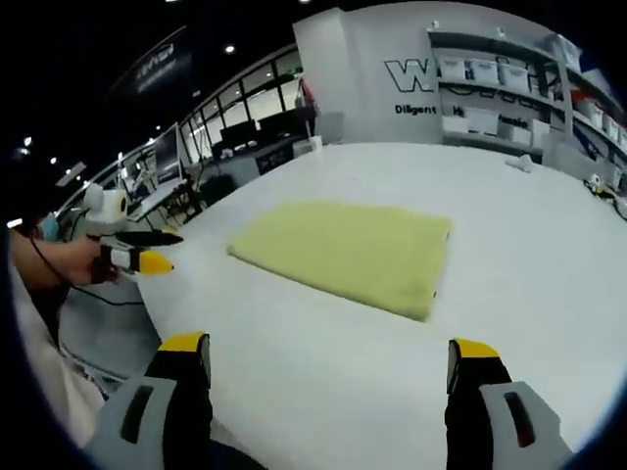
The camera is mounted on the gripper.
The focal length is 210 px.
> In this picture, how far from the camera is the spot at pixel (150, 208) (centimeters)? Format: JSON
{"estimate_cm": 53.8}
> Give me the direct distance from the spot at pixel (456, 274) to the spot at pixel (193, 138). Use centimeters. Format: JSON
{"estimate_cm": 710.0}
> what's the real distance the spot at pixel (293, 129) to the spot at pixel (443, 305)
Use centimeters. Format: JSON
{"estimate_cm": 303.9}
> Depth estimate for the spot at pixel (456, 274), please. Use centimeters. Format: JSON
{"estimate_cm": 23.1}
